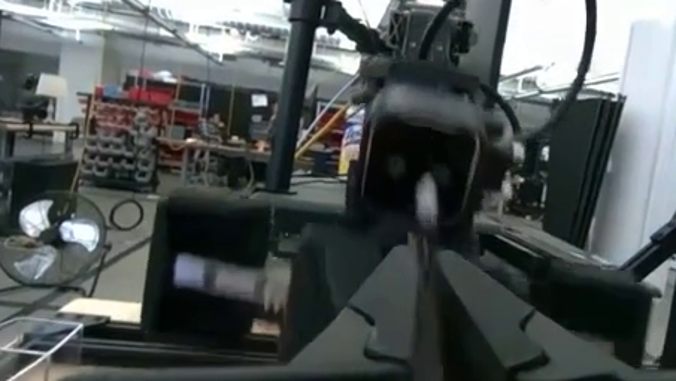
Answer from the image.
Operator: Which object has the greater depth, the spot at (511, 316) or the floor fan at pixel (39, 241)?
Robot: the floor fan at pixel (39, 241)
Operator: If I'm looking through this camera, how far away is the spot at (646, 180) (m)?
Robot: That's 3.42 m.
Operator: What is the direct line distance between the spot at (5, 290) and the floor fan at pixel (39, 241) (m)?
Robot: Just about 0.29 m.
Operator: Which is closest to the camera between the spot at (82, 227) and the spot at (299, 296)?
Robot: The nearer one is the spot at (299, 296).
Operator: How far away from the viewer does the spot at (5, 290) sit (m)?
Robot: Roughly 2.64 m.
Operator: which is deeper the spot at (211, 94) or the spot at (667, 194)
Robot: The spot at (211, 94) is further.
